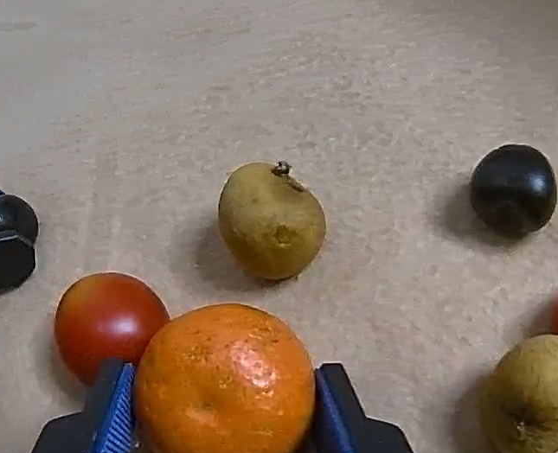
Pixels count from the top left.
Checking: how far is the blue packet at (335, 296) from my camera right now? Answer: I can't answer that: there isn't a blue packet in the photo.
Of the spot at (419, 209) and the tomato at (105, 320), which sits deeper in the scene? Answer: The spot at (419, 209)
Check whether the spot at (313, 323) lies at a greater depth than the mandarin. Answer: Yes
